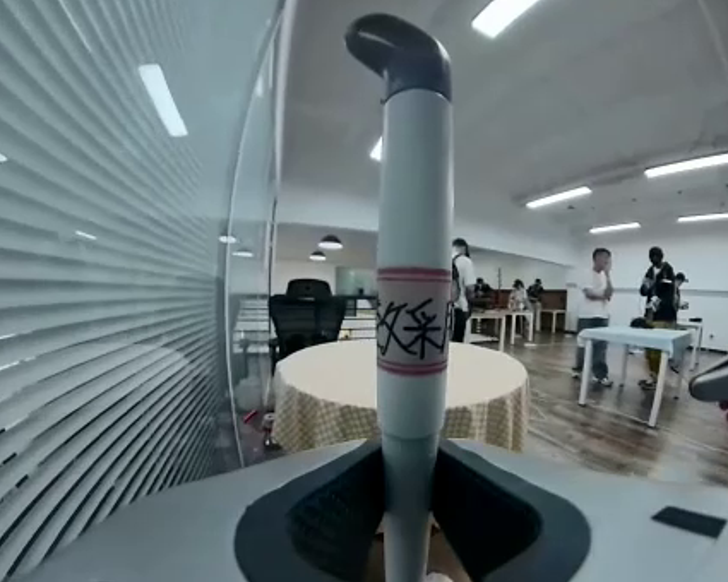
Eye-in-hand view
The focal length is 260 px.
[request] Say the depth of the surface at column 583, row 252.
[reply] 534.6 cm
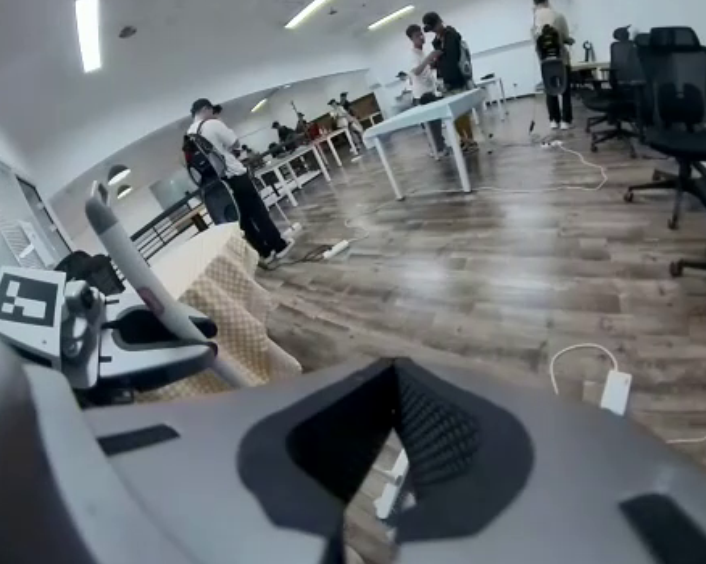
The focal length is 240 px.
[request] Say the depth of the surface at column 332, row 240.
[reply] 220.6 cm
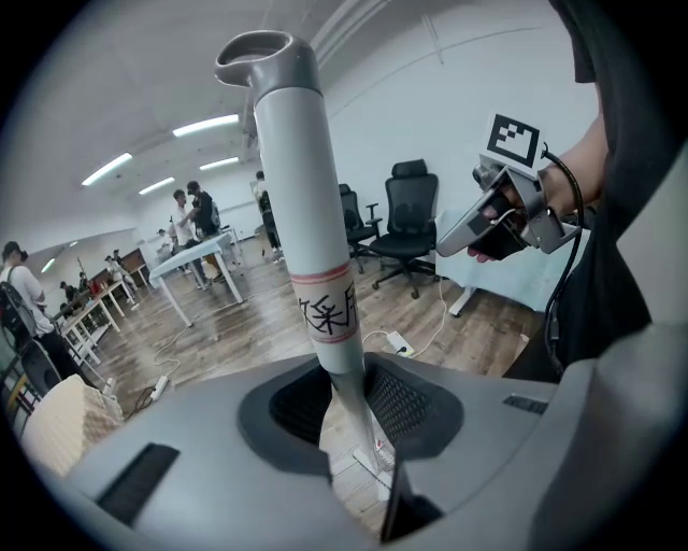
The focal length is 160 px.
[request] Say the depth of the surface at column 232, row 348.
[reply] 110.2 cm
